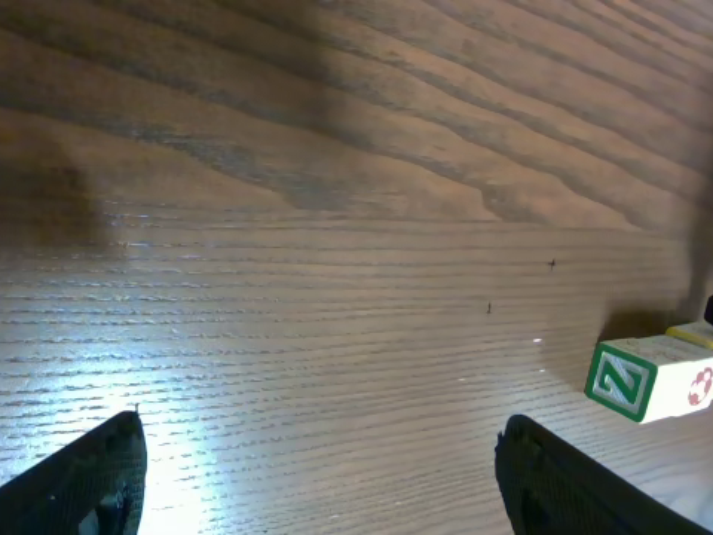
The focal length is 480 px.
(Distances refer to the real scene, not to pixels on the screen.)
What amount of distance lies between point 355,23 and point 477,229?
87mm

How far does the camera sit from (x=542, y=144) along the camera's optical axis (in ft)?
0.640

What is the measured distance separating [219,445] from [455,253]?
4.24 inches

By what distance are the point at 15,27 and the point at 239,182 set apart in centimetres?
6.2

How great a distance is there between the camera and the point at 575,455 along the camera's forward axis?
0.251 ft

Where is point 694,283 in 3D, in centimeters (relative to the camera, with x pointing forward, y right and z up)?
(28.4, 19.0, -0.9)

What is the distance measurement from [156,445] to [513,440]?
10.5 centimetres

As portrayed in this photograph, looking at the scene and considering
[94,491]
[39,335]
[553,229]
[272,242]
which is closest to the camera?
[94,491]

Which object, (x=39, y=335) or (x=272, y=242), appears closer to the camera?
(x=39, y=335)

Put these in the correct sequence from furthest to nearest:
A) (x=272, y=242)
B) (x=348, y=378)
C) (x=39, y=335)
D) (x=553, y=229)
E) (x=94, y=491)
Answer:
1. (x=553, y=229)
2. (x=348, y=378)
3. (x=272, y=242)
4. (x=39, y=335)
5. (x=94, y=491)

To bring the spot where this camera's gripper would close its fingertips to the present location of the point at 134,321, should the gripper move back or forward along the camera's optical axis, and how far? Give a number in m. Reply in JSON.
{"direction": "forward", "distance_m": 0.035}

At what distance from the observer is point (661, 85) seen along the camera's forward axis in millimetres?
225

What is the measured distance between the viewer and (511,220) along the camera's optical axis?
0.197 metres

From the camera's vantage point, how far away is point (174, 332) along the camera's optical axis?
0.137m

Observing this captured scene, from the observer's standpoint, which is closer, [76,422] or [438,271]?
[76,422]

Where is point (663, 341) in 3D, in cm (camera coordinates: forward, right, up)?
(26.2, 16.0, -3.8)

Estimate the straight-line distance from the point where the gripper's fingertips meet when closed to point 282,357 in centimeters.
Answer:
6.5

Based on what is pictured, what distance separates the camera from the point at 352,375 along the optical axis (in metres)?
0.174

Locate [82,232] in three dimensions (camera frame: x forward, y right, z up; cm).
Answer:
(11.8, -7.0, 0.9)

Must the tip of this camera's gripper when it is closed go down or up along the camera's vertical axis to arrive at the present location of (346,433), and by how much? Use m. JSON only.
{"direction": "down", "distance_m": 0.028}

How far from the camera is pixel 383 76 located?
152mm

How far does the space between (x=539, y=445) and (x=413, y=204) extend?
0.336 feet

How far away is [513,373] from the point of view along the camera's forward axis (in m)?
0.221

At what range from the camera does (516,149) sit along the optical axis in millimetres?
188

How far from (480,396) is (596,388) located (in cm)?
7.3

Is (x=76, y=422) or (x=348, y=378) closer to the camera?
(x=76, y=422)

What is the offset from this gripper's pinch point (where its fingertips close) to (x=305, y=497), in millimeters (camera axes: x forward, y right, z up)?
(82, -11, -51)
